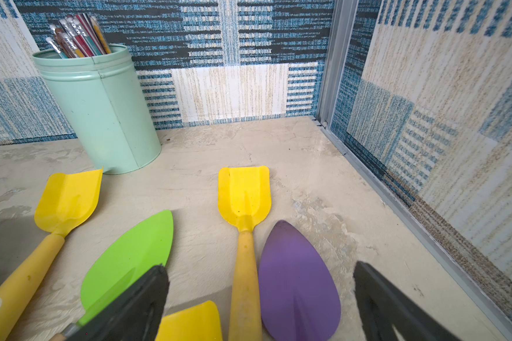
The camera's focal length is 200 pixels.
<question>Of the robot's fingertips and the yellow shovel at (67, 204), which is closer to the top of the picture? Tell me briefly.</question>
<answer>The yellow shovel at (67, 204) is nearer the top of the picture than the robot's fingertips.</answer>
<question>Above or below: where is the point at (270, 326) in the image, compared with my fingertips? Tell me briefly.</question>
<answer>The point at (270, 326) appears below the fingertips in the image.</answer>
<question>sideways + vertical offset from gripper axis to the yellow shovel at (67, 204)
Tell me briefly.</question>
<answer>Go 26 centimetres to the left and 8 centimetres down.</answer>
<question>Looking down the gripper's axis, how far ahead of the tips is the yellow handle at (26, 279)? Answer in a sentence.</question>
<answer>To be level with the yellow handle at (26, 279), the gripper must still advance 5 centimetres.</answer>
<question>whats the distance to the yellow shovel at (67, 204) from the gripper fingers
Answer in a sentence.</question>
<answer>Right now, the yellow shovel at (67, 204) is 31 centimetres from the gripper tips.</answer>
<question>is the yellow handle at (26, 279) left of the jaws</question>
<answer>yes</answer>
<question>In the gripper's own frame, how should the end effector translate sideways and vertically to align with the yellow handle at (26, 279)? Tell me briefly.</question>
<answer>Move 21 centimetres to the left and 8 centimetres down.</answer>
